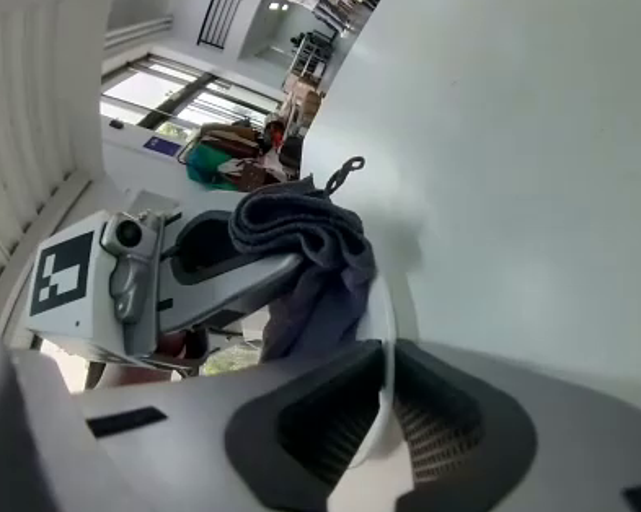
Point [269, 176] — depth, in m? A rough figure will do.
Close to 3.08 meters.
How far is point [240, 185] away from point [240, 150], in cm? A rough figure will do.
Around 46 centimeters.
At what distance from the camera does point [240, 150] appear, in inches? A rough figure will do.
Close to 119 inches.
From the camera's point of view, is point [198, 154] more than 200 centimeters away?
Yes
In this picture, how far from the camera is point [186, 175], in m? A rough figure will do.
Estimated at 3.09 meters.
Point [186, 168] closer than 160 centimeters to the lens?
No
